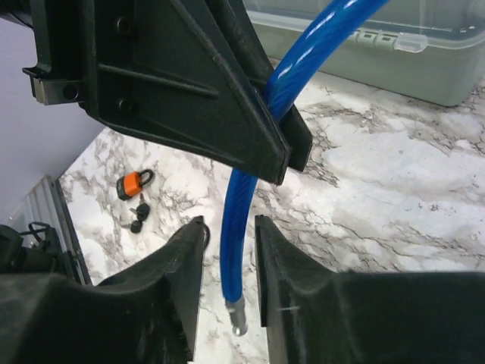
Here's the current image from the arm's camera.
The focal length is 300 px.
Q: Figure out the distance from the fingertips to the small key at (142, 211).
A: 39.2 centimeters
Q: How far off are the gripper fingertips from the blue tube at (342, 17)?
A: 9.9 centimeters
